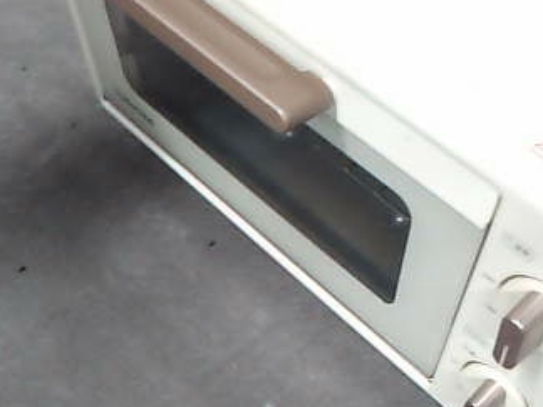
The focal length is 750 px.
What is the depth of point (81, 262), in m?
0.488
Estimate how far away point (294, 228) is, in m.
0.412
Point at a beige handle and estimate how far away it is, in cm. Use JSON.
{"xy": [280, 94], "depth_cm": 28.6}
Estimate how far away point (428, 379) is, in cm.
40.4
